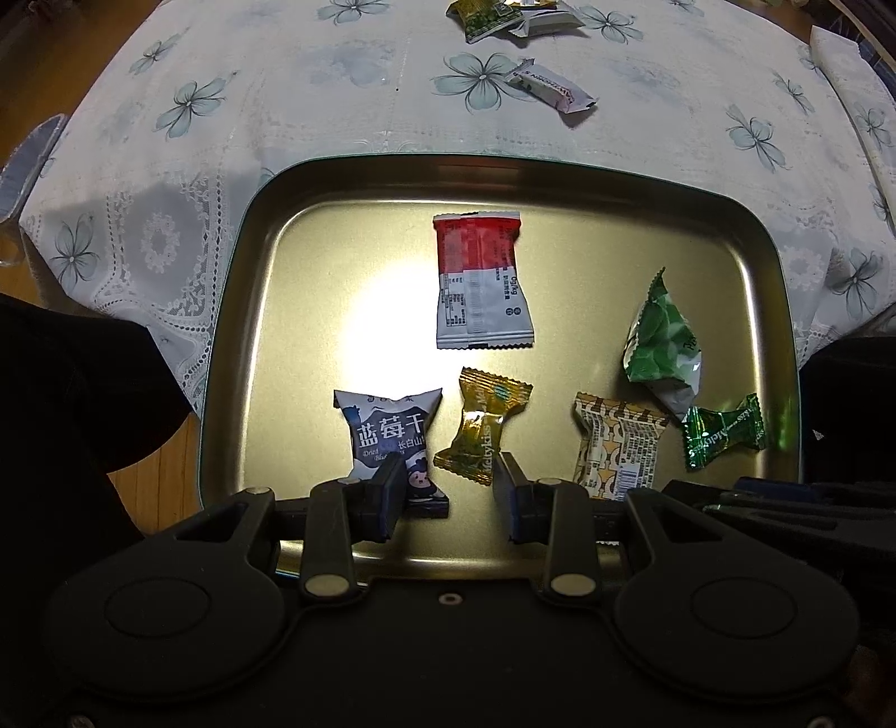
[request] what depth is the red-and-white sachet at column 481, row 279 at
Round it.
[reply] Maybe 21 centimetres.
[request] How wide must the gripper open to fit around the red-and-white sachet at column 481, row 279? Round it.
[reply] Somewhere near 4 centimetres.
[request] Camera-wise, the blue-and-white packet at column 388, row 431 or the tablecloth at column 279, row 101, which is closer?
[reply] Pretty sure it's the blue-and-white packet.
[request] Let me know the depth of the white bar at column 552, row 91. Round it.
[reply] Roughly 24 centimetres from the viewpoint.
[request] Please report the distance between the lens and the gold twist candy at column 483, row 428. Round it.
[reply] Somewhere near 19 centimetres.
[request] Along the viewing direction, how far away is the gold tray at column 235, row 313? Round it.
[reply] Depth: 19 centimetres.
